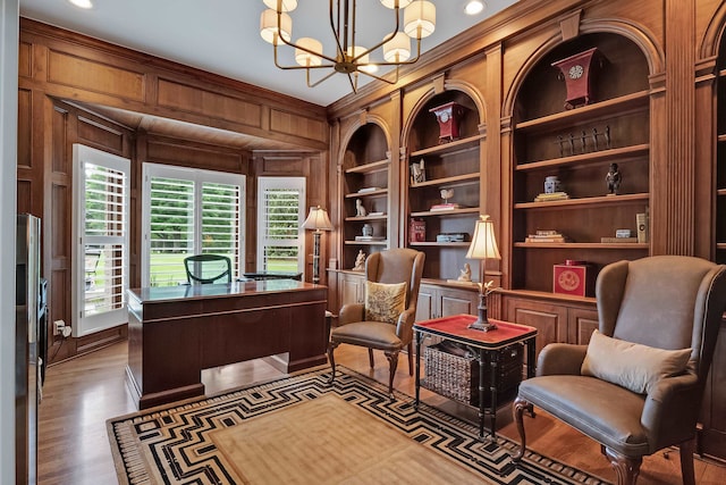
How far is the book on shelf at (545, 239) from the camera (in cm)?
313.3
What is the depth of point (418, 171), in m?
4.293
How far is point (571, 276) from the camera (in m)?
2.984
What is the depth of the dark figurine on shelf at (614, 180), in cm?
281.6
